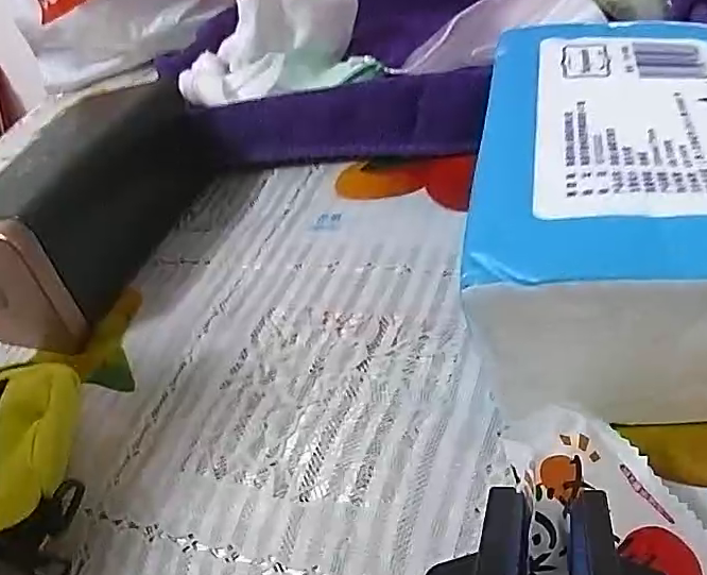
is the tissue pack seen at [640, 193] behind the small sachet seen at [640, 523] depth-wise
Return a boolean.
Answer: true
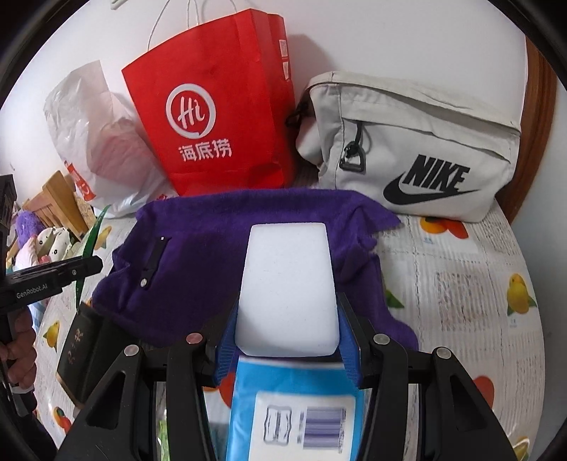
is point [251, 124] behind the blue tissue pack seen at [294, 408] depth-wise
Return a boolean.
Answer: true
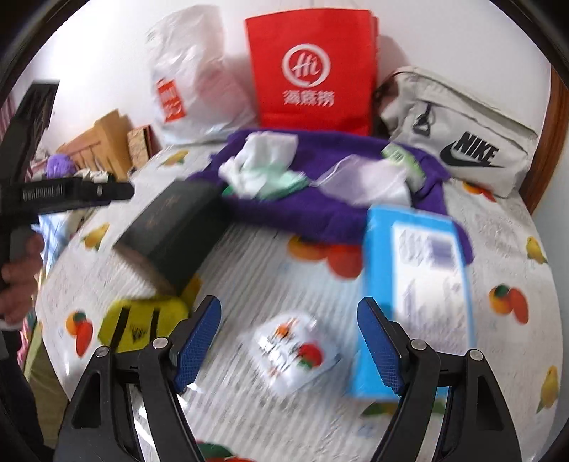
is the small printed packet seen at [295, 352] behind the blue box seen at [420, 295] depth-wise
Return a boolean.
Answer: true
